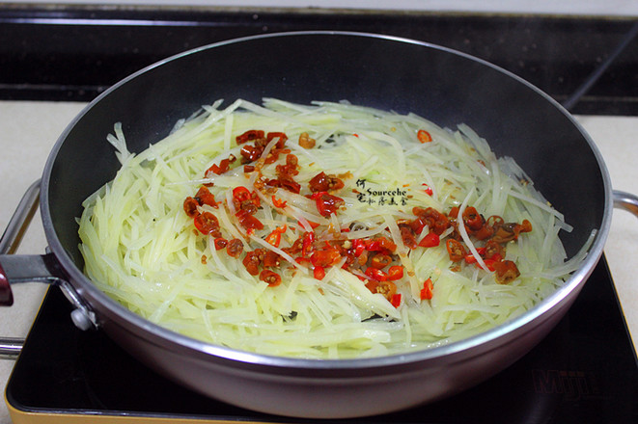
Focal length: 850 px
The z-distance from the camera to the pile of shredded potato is 43.4 cm.
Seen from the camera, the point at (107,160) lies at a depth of 47.1 cm.
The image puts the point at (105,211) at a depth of 44.2 cm.
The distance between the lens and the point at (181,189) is 46.3 cm.
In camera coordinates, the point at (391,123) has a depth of 51.7 cm.
